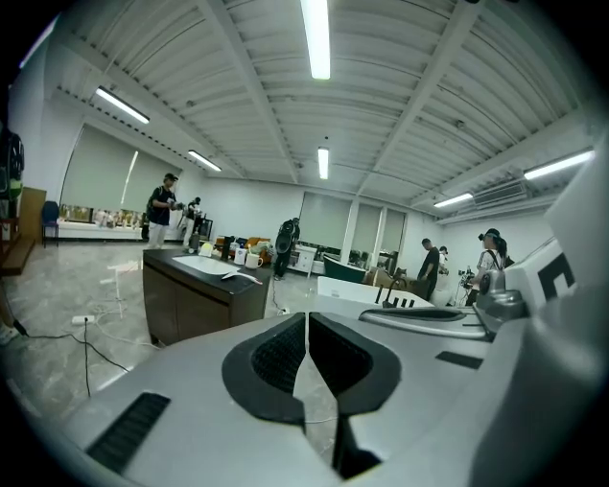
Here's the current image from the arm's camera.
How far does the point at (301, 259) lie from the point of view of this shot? 396.4 cm
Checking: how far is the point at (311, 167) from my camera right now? 351.9 cm
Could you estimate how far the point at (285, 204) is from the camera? 444.9 cm
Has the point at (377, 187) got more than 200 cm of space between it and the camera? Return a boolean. true
